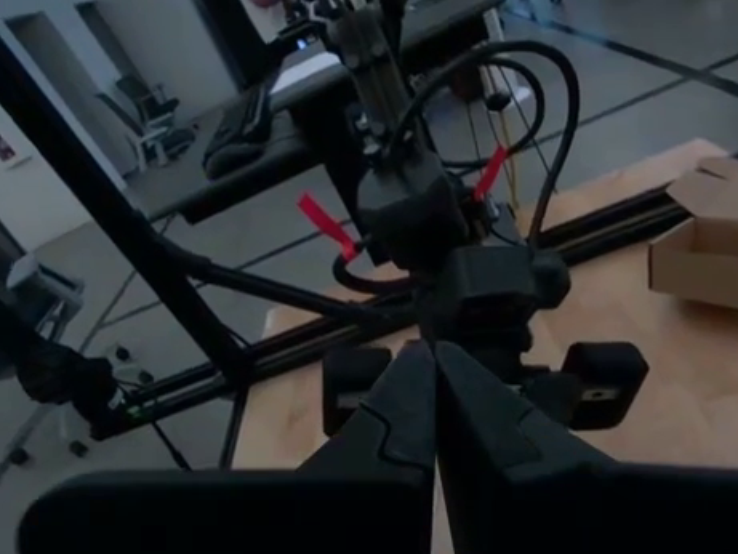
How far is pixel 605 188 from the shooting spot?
30.02 inches

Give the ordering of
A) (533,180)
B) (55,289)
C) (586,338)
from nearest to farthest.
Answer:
(586,338)
(55,289)
(533,180)

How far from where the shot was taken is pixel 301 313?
84.4 cm

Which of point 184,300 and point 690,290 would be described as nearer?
point 690,290

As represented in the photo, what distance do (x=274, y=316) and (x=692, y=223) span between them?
615mm

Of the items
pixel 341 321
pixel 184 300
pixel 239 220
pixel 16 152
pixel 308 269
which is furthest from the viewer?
pixel 16 152

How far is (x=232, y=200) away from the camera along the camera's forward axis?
101.3 centimetres

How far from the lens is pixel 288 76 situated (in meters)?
1.101

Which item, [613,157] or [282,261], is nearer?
[613,157]

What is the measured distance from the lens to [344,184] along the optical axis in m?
1.017

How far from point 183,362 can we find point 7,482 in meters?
0.832

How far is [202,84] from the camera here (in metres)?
5.058

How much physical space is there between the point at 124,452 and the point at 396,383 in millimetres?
2210

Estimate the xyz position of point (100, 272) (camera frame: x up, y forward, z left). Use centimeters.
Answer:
(2.8, 382.0, 197.0)

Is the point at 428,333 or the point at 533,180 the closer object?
the point at 428,333

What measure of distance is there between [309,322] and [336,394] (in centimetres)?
51.4

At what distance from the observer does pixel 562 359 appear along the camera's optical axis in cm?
55.6

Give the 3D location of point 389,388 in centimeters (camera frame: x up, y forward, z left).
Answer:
(-1.7, 8.1, -0.3)

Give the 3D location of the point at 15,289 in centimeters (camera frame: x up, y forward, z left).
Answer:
(-4.5, 191.1, 129.9)

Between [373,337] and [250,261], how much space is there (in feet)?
7.433

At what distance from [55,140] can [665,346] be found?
67.3 centimetres

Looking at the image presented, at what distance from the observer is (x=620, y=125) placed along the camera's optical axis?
7.898ft

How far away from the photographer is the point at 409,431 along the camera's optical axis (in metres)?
0.068
